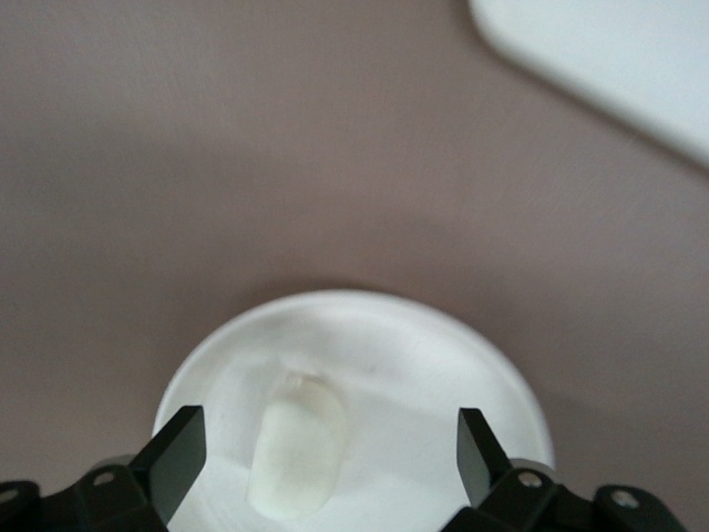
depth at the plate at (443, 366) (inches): 8.4
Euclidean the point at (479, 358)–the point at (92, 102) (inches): 8.8
